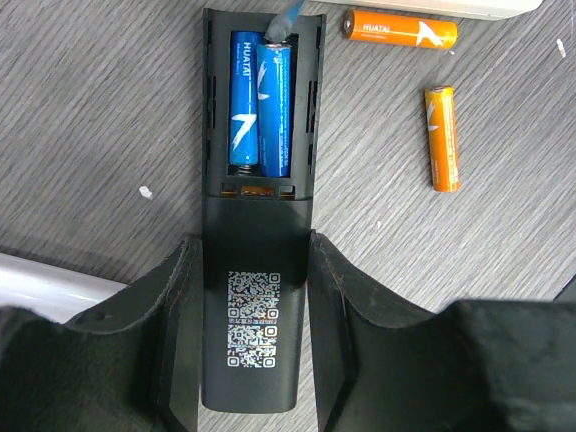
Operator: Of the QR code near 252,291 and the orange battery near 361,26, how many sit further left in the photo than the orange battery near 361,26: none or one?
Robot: One
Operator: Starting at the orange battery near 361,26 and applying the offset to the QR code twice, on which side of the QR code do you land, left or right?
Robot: Left
